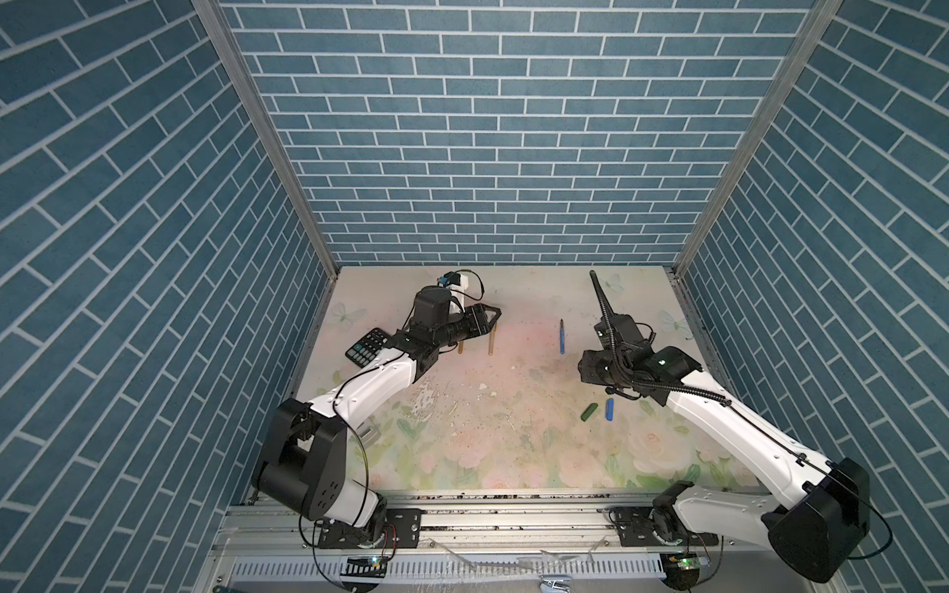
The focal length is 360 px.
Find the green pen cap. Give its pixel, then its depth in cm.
(591, 408), 91.9 cm
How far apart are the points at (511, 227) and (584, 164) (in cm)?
28.6
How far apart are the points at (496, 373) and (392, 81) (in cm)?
75.1
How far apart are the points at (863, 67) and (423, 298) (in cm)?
89.7
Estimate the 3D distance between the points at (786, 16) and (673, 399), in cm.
82.7
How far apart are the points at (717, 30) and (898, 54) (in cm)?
29.8
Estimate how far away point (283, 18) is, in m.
0.73
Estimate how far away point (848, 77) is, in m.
0.69
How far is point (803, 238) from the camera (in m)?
0.78
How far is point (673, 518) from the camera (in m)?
0.65
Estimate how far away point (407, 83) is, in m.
0.82
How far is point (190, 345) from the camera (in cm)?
67.8
